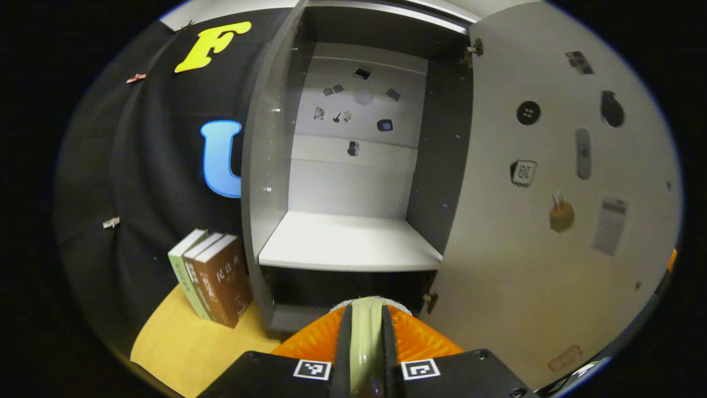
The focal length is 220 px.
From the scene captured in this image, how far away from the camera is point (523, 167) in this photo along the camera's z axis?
0.649 ft

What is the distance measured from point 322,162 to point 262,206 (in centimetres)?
27.2

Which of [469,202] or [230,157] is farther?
[230,157]

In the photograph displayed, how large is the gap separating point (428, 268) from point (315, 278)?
33.3cm

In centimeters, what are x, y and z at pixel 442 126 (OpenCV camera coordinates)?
(20.7, -19.8, 44.3)

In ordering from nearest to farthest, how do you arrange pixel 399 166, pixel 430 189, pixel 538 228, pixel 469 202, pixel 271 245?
pixel 538 228
pixel 469 202
pixel 271 245
pixel 430 189
pixel 399 166

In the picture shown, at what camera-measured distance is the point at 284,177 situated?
0.52 metres

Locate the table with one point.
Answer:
(188, 350)

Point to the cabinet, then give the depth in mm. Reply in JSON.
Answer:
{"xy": [274, 166], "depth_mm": 406}

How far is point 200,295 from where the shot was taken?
1.290ft

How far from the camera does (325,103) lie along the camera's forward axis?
1.783ft

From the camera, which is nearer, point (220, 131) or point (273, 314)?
point (273, 314)

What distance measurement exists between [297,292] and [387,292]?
0.794 feet

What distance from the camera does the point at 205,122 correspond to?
597 mm

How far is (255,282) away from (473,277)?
0.37m

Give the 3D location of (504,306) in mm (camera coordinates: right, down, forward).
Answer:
(194, 156, 186)

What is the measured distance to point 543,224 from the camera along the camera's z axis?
0.16m

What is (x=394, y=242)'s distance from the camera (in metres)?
0.46

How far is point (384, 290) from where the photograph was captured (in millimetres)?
528
